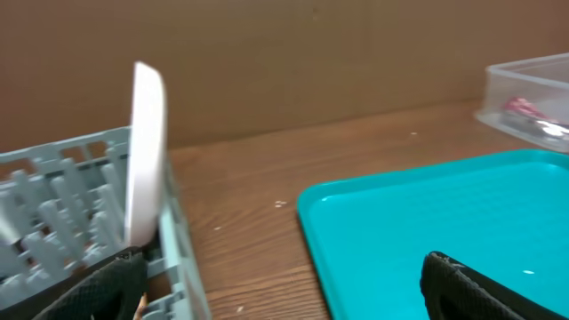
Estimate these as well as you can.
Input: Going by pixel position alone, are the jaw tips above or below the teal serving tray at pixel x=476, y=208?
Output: below
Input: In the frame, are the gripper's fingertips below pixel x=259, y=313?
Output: no
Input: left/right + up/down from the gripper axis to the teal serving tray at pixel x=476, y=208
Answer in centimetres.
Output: right: 24.1 centimetres, down: 14.0 centimetres
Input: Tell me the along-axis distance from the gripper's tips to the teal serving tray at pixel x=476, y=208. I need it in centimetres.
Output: around 22.8 centimetres
